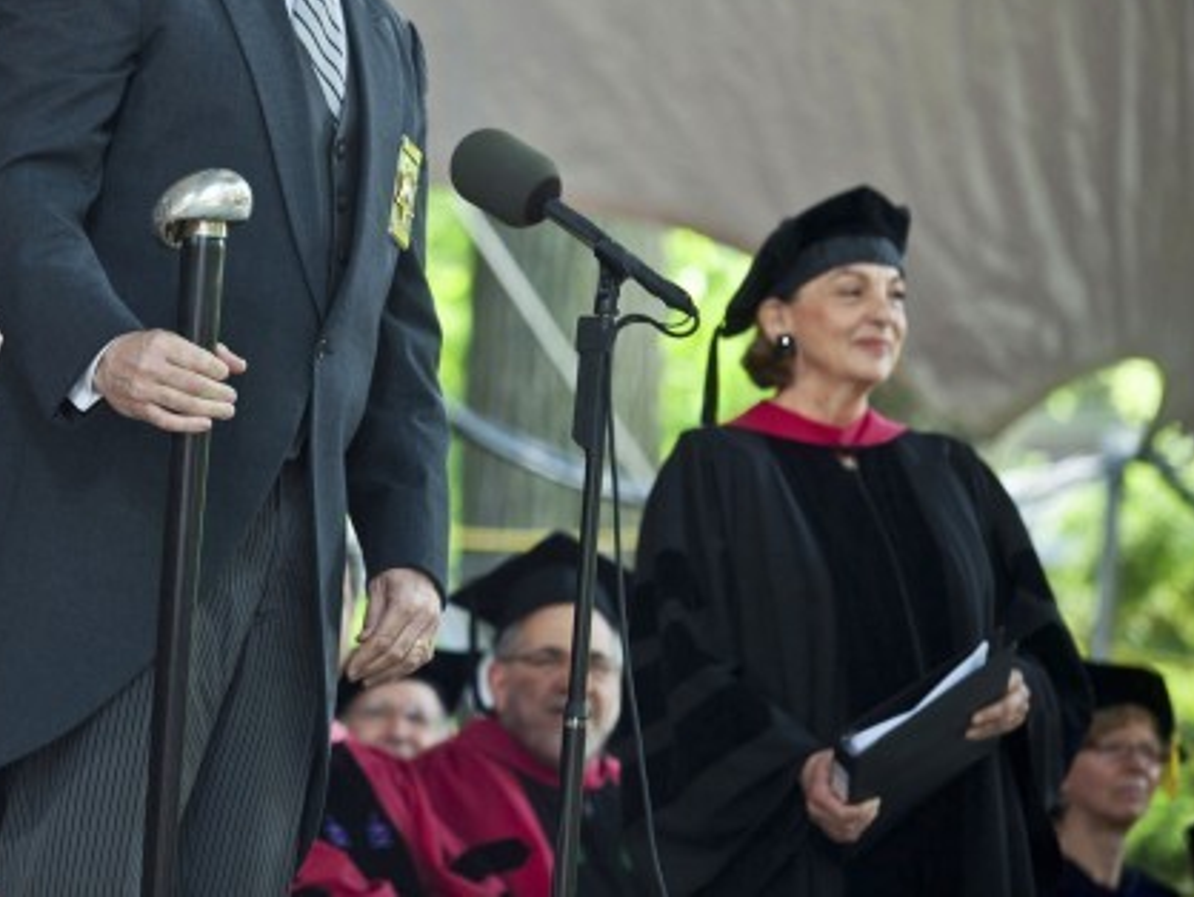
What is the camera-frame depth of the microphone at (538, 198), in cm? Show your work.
Opposite edges: (451, 153), (697, 308)
Real size across the view: about 35.6 cm
Size in the image = sqrt((697 - 451)^2 + (308 - 153)^2) = 291 px
Focal length: about 6490 px
Depth = focal length * real size / size in the image = 6490 * 35.6 / 291 = 794.0 cm
